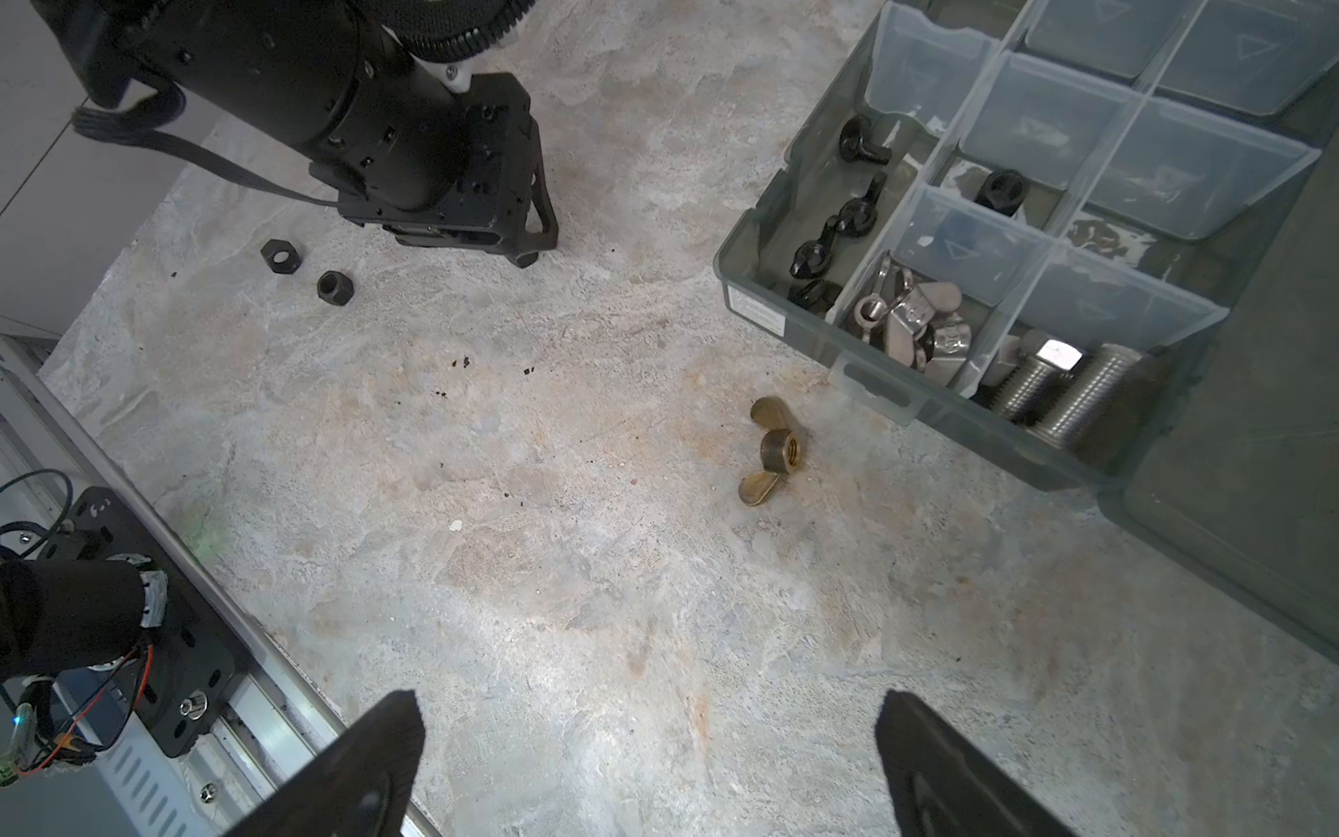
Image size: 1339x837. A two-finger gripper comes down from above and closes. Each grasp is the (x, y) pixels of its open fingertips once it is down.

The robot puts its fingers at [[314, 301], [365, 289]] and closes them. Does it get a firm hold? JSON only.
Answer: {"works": true}

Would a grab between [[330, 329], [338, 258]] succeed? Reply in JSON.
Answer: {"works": true}

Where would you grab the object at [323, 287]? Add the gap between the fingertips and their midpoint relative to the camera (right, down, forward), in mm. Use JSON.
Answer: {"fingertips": [[324, 317], [356, 265]], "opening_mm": 44, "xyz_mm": [-236, -111, 359]}

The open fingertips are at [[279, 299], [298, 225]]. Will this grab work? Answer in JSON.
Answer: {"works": true}

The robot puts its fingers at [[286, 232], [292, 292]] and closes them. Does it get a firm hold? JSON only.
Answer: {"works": true}

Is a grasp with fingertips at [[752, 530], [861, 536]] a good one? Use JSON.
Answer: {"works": false, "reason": "misses"}

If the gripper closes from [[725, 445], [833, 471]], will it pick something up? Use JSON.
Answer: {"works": true}

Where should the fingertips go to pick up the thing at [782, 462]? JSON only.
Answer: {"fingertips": [[741, 447], [817, 460]]}

